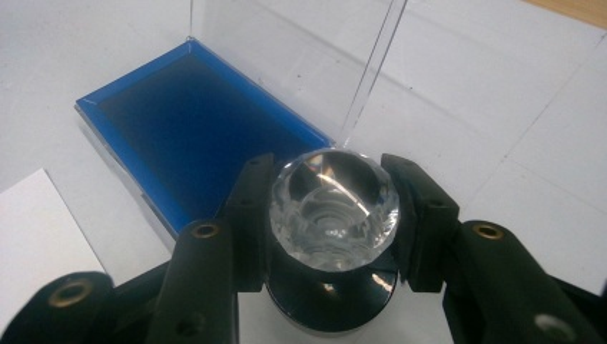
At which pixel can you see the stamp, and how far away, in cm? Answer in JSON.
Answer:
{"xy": [332, 208], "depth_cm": 8.8}

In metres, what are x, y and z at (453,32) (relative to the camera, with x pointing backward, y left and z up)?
(-0.231, -0.112, 0.104)

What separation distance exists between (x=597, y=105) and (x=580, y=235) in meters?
0.095

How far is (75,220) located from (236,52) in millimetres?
149

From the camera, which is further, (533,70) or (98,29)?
(98,29)

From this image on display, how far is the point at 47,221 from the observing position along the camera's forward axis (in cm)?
15.9

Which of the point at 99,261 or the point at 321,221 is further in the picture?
the point at 99,261

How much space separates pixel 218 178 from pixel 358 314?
92 mm

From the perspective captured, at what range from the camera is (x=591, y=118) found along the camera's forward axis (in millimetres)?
181

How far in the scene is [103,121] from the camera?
17.6 centimetres

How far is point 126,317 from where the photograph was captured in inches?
2.38

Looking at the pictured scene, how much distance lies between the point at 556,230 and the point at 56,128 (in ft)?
0.934

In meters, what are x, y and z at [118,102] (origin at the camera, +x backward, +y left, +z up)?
(-0.184, 0.110, 0.041)

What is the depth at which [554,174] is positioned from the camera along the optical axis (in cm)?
16.1

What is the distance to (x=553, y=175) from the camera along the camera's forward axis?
0.529 ft

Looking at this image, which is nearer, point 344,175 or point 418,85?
point 344,175

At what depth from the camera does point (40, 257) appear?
14.8cm

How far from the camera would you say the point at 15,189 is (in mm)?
170
